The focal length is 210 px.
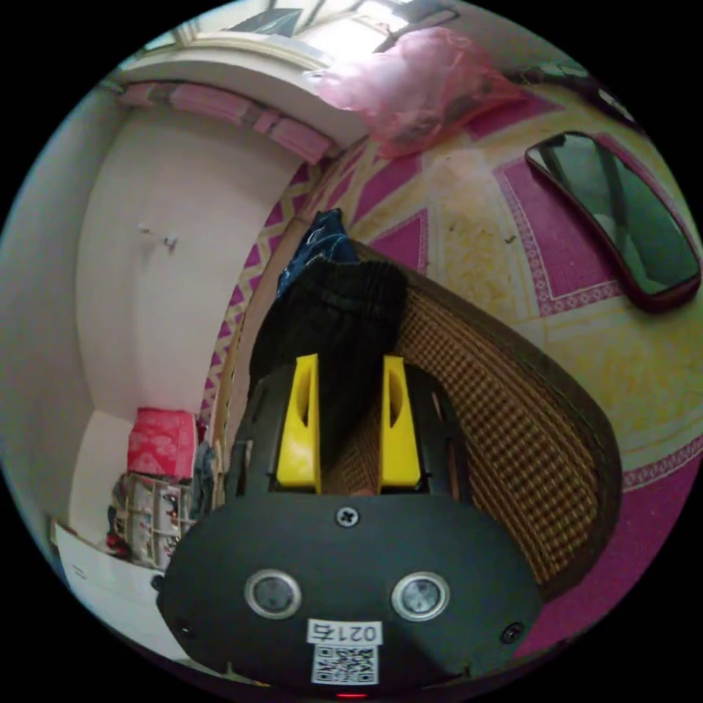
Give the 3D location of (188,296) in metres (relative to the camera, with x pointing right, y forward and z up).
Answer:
(-1.945, 1.957, 0.703)

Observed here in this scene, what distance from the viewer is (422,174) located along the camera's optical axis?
0.334m

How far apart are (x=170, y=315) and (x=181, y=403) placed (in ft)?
5.400

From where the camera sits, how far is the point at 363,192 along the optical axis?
0.545 metres

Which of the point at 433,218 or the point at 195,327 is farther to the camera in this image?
the point at 195,327

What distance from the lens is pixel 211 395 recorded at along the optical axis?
2.896 meters

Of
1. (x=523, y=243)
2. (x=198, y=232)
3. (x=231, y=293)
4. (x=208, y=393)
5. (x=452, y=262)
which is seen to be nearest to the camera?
(x=523, y=243)

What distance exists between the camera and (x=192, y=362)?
2468 mm

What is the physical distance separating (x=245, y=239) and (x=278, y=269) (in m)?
1.139

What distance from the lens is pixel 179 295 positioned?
74.56 inches

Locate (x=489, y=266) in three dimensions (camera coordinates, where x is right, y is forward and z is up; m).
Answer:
(0.159, 0.197, 0.104)

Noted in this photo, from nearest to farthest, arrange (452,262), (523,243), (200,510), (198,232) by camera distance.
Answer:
(523,243) → (452,262) → (200,510) → (198,232)

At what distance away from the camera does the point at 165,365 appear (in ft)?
7.558

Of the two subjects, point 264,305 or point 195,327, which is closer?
point 264,305

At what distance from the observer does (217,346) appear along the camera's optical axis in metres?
2.466

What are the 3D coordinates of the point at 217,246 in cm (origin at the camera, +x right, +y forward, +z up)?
(-145.9, 179.2, 119.0)

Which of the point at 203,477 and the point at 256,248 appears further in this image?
the point at 256,248

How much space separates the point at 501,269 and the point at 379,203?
1.300ft

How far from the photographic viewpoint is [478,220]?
21.6cm

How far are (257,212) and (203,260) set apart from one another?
795 millimetres

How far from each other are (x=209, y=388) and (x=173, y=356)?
0.760 meters

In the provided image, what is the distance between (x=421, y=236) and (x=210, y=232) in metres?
2.402

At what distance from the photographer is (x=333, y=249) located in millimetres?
419
